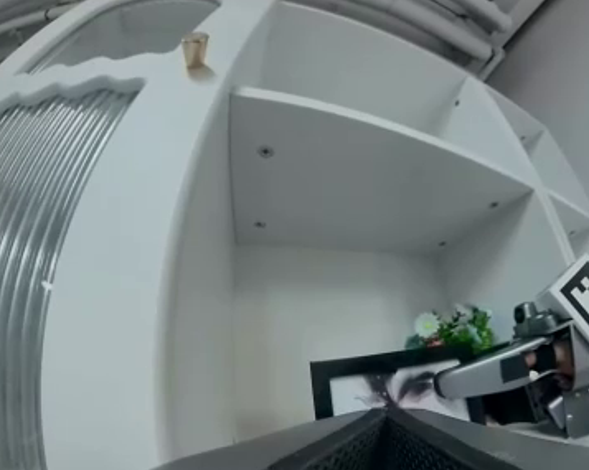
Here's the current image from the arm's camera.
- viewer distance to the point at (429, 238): 385 millimeters
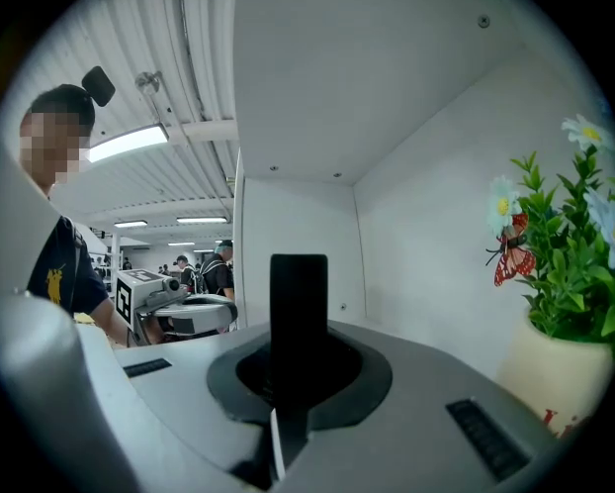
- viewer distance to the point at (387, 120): 149 millimeters
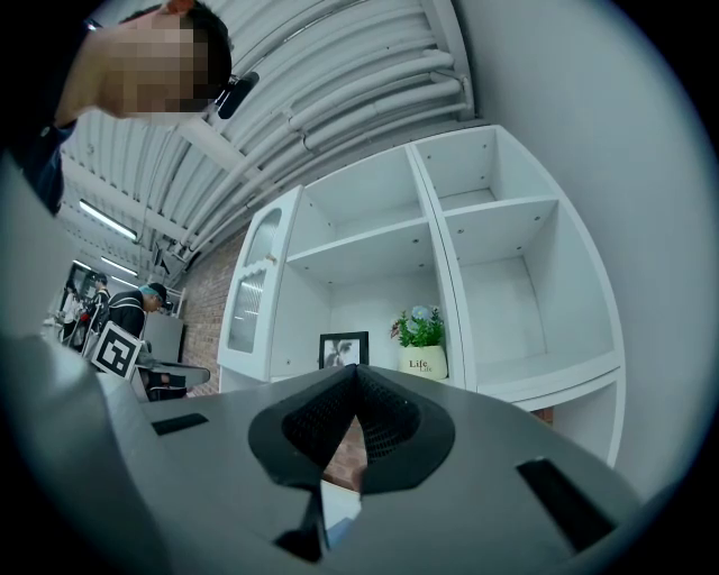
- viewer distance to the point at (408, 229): 337 millimeters
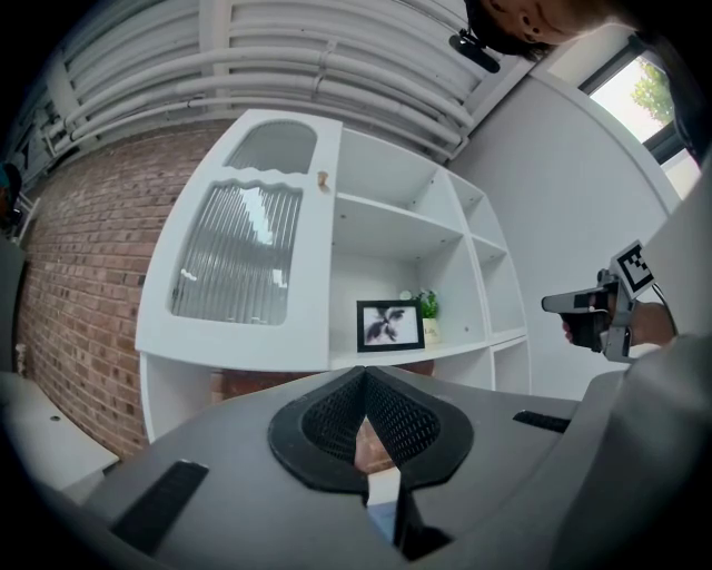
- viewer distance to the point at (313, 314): 225 millimeters
